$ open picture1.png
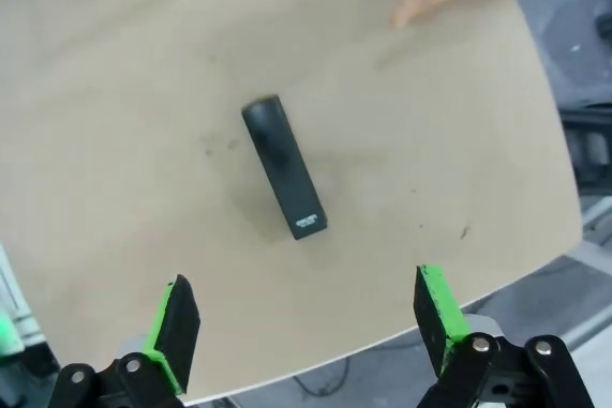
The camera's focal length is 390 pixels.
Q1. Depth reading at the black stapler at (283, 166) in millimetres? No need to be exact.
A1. 283

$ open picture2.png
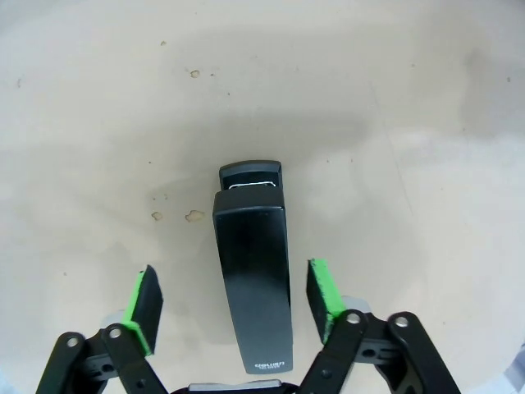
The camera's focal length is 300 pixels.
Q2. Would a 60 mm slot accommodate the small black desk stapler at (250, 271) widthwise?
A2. Yes.

